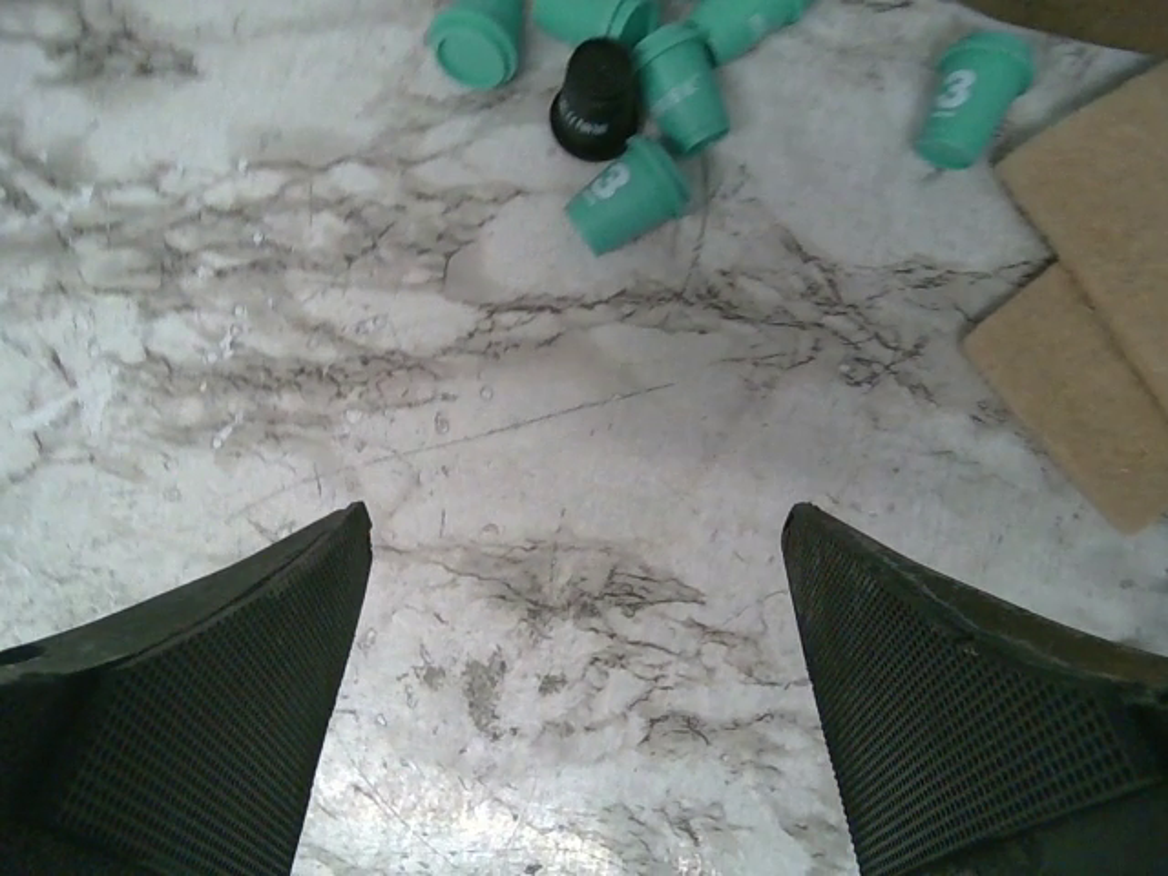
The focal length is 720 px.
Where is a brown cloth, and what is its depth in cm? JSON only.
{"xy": [1044, 351], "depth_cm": 28.4}
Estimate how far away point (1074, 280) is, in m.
0.29
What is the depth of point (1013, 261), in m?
0.30
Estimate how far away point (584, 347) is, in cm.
29.4
